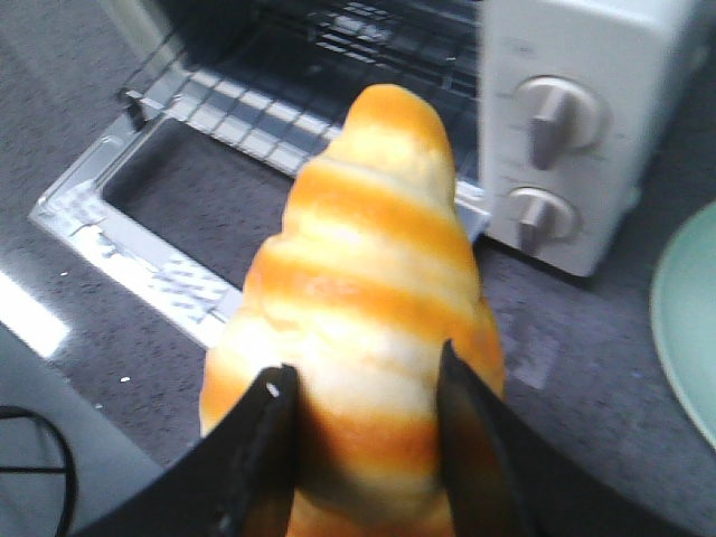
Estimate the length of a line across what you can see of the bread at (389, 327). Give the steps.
Actual span ≈ 6.9 cm
Endpoints: (246, 278), (504, 367)
Apparent span = √((504 - 246)² + (367 - 278)²) = 273 px
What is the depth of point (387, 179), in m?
0.135
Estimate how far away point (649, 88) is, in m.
0.195
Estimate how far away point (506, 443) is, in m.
0.081
